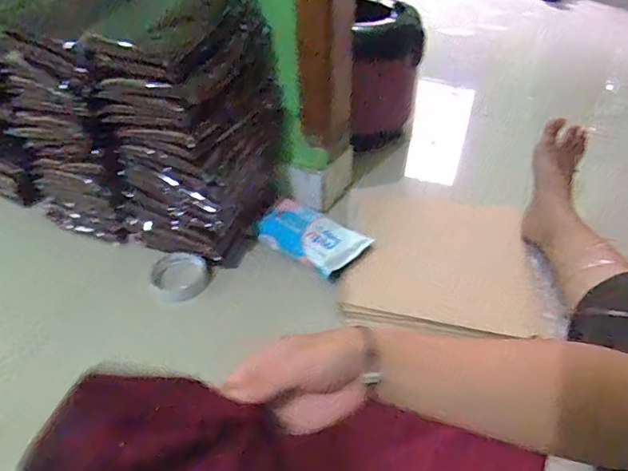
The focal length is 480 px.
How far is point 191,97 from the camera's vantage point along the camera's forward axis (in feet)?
2.00

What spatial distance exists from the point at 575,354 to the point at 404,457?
0.23 m

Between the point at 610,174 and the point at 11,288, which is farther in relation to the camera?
the point at 11,288

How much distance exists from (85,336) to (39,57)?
5.486 ft

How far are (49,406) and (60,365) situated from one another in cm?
16.0

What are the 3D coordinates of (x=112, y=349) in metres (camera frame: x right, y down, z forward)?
(-0.869, 0.490, 2.066)

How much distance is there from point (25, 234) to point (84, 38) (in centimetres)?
156.1

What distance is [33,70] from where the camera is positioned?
691 mm

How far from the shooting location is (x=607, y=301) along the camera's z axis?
1.931 feet

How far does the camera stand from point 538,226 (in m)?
0.71

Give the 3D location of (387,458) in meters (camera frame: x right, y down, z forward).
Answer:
(0.073, 0.222, 0.477)

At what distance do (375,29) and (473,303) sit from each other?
0.53 m

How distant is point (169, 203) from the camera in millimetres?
716

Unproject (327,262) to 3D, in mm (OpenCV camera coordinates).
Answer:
(21, 40, 712)

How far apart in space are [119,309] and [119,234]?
4.907 ft

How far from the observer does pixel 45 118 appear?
74.7cm

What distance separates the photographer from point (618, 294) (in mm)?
594

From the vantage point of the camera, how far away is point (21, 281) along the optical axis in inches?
78.27

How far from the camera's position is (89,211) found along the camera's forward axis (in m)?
0.79

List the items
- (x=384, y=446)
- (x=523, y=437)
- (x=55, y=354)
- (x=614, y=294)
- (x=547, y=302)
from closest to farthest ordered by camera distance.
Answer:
(x=523, y=437), (x=384, y=446), (x=614, y=294), (x=547, y=302), (x=55, y=354)

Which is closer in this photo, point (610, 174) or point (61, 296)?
point (610, 174)

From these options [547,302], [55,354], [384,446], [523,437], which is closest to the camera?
[523,437]

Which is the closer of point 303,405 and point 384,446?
point 303,405
